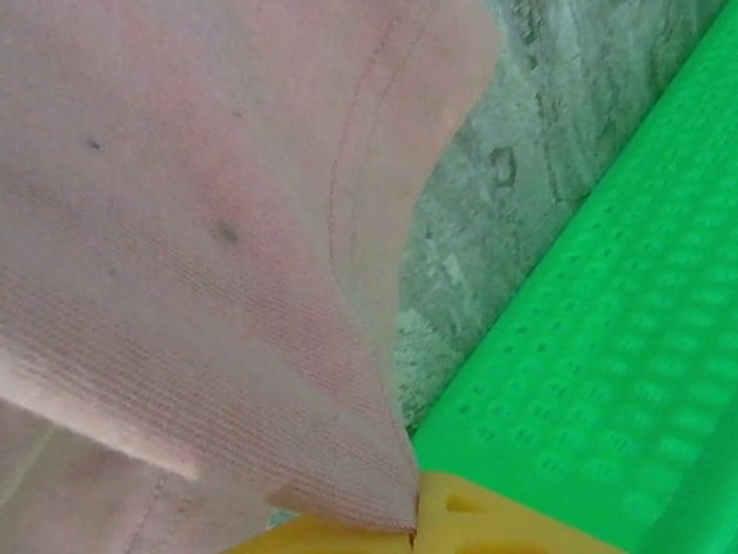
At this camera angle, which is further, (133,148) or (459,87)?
(459,87)

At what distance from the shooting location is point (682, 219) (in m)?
0.172

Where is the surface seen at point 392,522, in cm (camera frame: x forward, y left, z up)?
(7.5, -0.3, -3.0)

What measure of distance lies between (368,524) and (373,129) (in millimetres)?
107

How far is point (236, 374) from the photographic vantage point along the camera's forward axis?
72 mm

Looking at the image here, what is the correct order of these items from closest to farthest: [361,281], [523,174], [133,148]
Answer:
[133,148]
[361,281]
[523,174]

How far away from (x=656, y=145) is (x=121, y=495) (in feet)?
0.622

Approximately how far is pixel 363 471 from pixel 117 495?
0.083 m

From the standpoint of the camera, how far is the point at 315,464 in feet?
0.239

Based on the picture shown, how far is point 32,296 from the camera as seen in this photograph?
0.063 meters

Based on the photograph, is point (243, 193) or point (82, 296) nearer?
point (82, 296)

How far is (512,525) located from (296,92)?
106mm

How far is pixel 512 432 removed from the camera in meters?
0.160

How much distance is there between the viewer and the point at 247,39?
135 mm

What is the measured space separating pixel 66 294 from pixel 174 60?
6.8 centimetres

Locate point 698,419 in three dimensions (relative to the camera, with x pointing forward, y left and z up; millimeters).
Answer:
(126, -69, -30)

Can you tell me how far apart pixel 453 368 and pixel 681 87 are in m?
0.134

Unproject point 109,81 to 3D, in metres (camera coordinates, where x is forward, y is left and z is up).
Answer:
(0.108, 0.044, 0.033)

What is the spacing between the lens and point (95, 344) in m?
0.063

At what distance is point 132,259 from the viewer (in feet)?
0.261

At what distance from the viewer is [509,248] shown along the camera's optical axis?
20.4 cm

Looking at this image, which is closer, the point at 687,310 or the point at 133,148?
the point at 133,148

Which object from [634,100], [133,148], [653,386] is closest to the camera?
[133,148]
